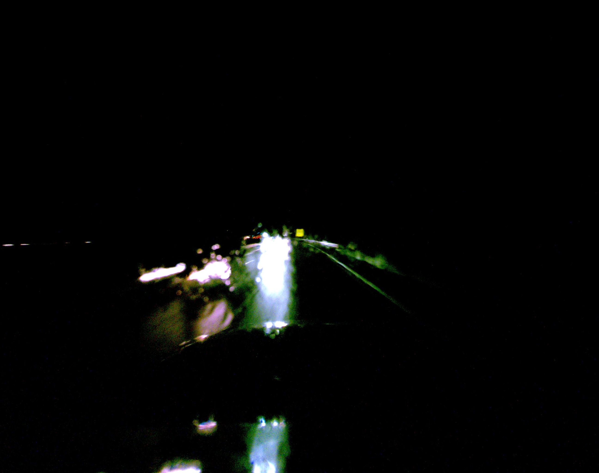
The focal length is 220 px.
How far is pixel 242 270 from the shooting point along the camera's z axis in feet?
29.0

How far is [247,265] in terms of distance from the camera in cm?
960

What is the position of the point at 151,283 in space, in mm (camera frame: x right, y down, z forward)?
(-5714, 1817, 8439)

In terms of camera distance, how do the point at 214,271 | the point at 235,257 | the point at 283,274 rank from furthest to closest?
the point at 283,274 > the point at 235,257 > the point at 214,271

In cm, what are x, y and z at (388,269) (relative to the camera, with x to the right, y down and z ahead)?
(301, 121, 798)

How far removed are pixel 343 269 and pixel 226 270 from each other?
5.53 meters

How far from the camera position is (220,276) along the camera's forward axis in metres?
7.02

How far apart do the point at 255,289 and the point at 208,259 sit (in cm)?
193

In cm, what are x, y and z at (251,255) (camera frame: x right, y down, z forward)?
(-236, 91, 1016)

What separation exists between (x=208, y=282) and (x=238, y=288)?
0.93m

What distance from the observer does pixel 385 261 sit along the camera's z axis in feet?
27.3

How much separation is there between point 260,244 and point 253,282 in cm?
7112

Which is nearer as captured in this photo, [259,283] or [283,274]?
[259,283]

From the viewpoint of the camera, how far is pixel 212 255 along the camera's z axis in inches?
294

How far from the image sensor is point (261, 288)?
703 centimetres

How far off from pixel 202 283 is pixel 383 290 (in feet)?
17.5

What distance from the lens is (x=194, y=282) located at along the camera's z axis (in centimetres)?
684

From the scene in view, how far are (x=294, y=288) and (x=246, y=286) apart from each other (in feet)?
5.18

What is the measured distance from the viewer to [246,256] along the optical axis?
9.31 m

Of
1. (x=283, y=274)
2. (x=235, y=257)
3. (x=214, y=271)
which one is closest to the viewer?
(x=214, y=271)

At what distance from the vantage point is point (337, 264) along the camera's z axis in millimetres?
12279

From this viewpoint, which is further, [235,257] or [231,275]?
[235,257]
